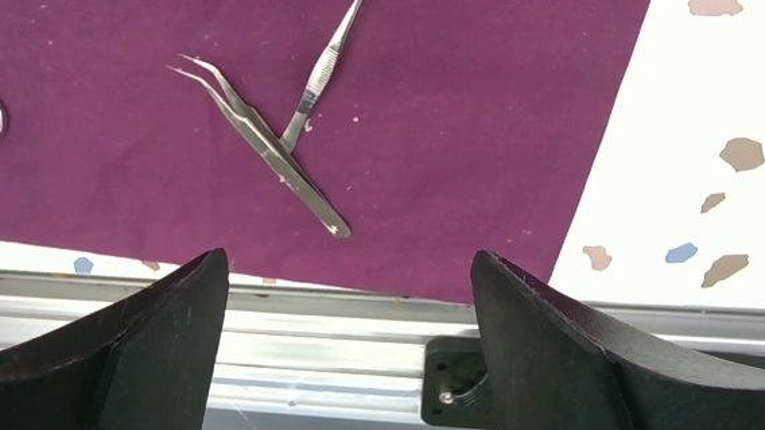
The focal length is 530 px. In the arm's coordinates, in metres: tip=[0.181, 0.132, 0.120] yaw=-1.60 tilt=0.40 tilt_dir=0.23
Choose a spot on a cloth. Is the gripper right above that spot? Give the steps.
Cloth: at (461, 113)
Where the gripper would land: (377, 127)
Error right in the image ≈ 0.038 m
Error up in the image ≈ 0.008 m
Image right, in the arm's axes = (cos(yaw), sin(yaw)) = (cos(-1.60), sin(-1.60)) = (-0.029, -1.000)
Image up, in the arm's axes = (-sin(yaw), cos(yaw)) = (1.000, -0.029)
Move = error right · image right + error up · image up = 0.038 · (-0.029, -1.000) + 0.008 · (1.000, -0.029) = (0.007, -0.038) m
New position = tip + move = (0.181, 0.132) + (0.007, -0.038) = (0.188, 0.094) m
Distance to move = √(0.007² + (-0.038)²) = 0.039 m
Lined up (within 0.02 m)? 0.039 ≥ 0.02, so no
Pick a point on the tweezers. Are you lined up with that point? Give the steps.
Tweezers: at (243, 116)
Where the gripper would land: (377, 127)
Error right in the image ≈ -0.063 m
Error up in the image ≈ 0.004 m
Image right, in the arm's axes = (cos(yaw), sin(yaw)) = (cos(-1.60), sin(-1.60)) = (-0.029, -1.000)
Image up, in the arm's axes = (-sin(yaw), cos(yaw)) = (1.000, -0.029)
Move = error right · image right + error up · image up = -0.063 · (-0.029, -1.000) + 0.004 · (1.000, -0.029) = (0.006, 0.063) m
New position = tip + move = (0.181, 0.132) + (0.006, 0.063) = (0.187, 0.195) m
Distance to move = √(0.006² + 0.063²) = 0.063 m
Lined up (within 0.02 m)? 0.063 ≥ 0.02, so no
